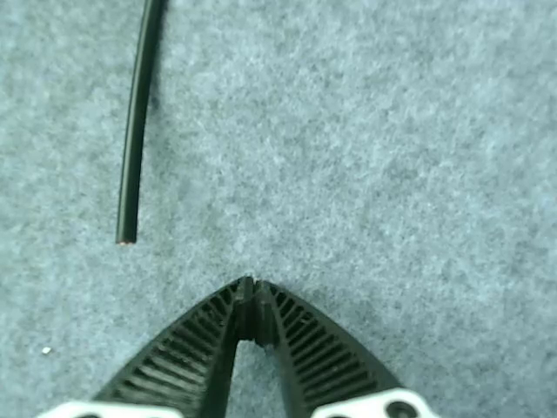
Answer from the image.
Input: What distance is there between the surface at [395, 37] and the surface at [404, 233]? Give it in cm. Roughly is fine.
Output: 7
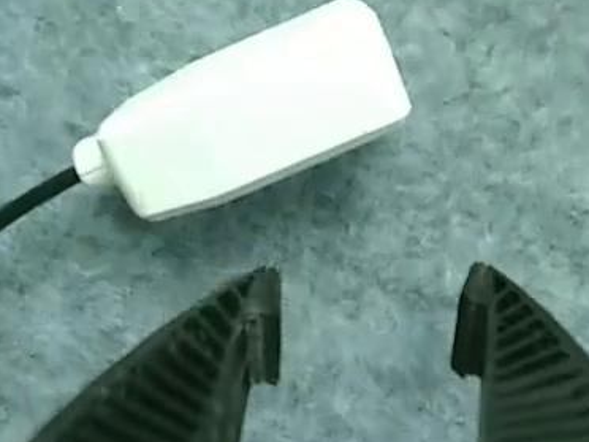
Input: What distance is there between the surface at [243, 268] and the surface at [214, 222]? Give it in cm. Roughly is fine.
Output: 1
